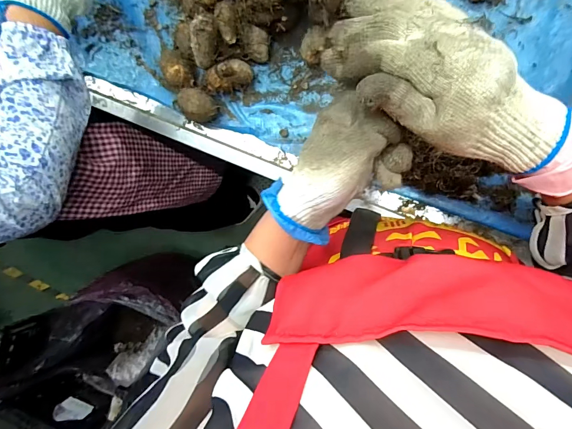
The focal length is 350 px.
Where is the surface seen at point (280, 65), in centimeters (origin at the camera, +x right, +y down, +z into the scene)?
(-0.5, -21.8, 50.7)

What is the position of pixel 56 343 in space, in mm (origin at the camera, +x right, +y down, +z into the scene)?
(-680, 387, 1114)

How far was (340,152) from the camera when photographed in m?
0.26

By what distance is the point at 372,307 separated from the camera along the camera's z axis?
0.694 feet

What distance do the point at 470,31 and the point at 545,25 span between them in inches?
12.57

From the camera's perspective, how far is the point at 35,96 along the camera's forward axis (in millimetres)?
412

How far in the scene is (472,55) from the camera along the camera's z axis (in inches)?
8.00

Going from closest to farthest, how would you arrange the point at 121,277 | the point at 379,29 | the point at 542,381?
the point at 542,381, the point at 379,29, the point at 121,277

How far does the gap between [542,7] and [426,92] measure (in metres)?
0.35

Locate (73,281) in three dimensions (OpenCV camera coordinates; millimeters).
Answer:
(-966, 311, 1702)

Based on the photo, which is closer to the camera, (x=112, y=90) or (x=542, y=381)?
(x=542, y=381)

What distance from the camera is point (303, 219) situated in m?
0.30

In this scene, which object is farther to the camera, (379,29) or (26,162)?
(26,162)

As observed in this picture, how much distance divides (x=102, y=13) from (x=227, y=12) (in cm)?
24.9

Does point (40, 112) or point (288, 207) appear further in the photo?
point (40, 112)

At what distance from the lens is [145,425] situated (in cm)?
23.1

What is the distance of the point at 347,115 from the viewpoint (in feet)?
0.90

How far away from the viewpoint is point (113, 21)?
1.873 ft

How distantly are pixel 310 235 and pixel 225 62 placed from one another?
0.30 m

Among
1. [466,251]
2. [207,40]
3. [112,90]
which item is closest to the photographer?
[466,251]

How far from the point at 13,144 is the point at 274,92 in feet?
1.02

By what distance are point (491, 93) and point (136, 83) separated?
1.725 feet

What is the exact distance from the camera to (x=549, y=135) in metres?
0.21
